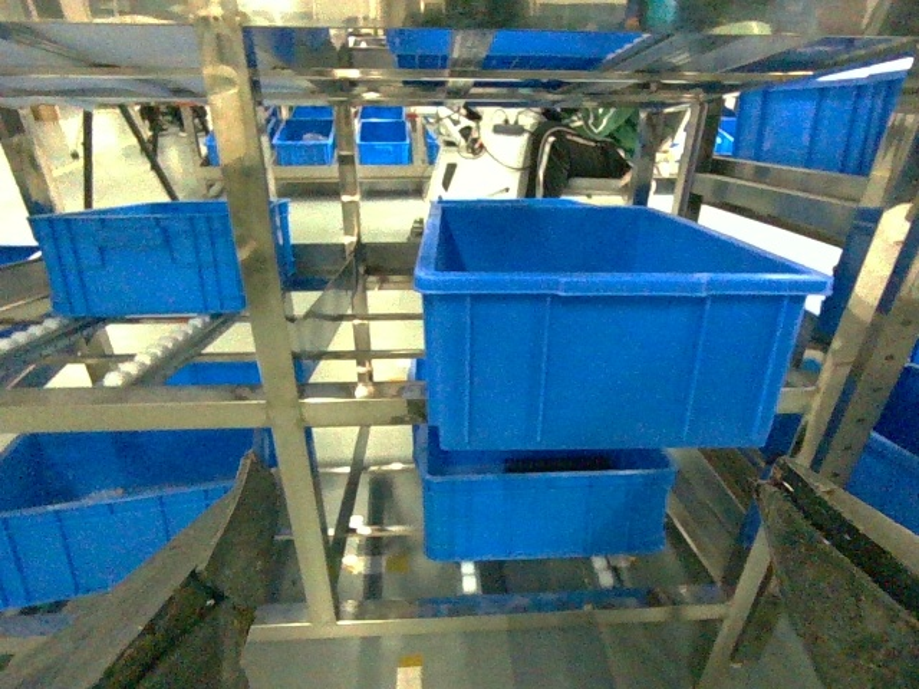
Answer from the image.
How far should the end effector advance along its axis to be level with the large blue crate at column 589, row 326 in centimetres? Tell me briefly. Something like 36.1 centimeters.
Find the left/right offset of the large blue crate at column 589, row 326 relative to the tips of the gripper. In centimetres, please. Tell me briefly. Close to 8.9 centimeters to the right.
